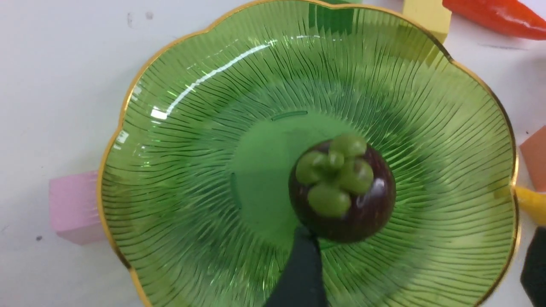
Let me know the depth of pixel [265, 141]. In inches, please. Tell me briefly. Approximately 11.3 inches.
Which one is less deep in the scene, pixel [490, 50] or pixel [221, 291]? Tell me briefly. The nearer one is pixel [221, 291].
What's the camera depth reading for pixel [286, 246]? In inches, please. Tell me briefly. Approximately 10.0 inches.
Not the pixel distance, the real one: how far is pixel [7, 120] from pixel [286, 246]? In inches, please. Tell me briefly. Looks like 9.0 inches.
